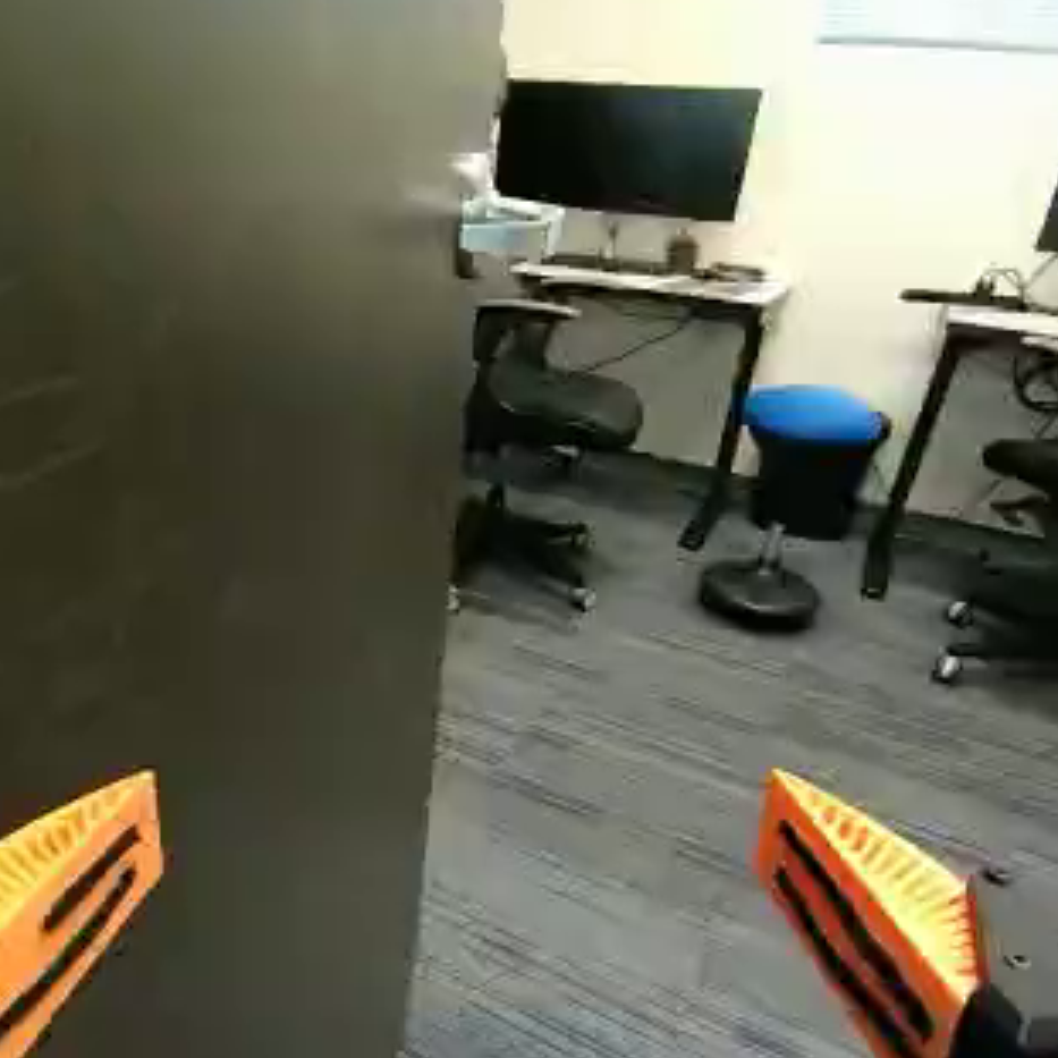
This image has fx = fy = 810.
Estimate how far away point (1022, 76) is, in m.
2.236
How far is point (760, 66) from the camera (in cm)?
250.7
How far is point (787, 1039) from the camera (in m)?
1.132
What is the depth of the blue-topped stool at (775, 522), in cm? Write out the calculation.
Physical size ≈ 61.0 cm
Opposite edges: (736, 621), (828, 390)
Size in the image = sqrt((828 - 736)^2 + (621 - 390)^2) = 249 px
Distance from the camera = focal length * physical size / size in the image = 810 * 61.0 / 249 = 198.4 cm
